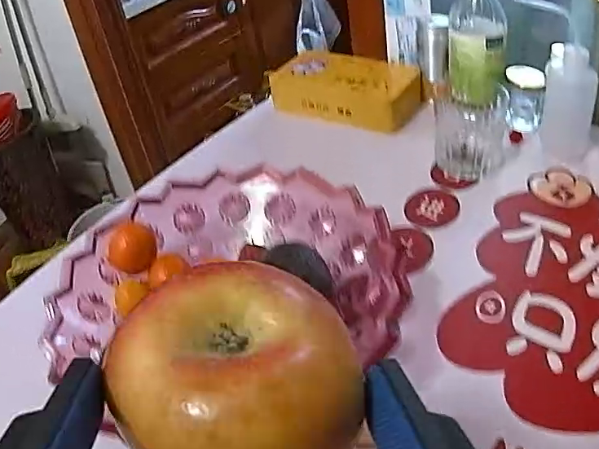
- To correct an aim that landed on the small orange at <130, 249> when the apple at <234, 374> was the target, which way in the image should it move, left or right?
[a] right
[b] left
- a
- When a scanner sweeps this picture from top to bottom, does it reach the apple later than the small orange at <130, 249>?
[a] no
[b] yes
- b
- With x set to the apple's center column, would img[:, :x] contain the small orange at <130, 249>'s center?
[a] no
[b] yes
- b
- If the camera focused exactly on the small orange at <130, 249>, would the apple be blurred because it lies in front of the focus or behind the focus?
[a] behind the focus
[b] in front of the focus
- b
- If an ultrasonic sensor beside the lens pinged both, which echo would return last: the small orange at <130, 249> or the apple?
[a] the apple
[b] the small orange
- b
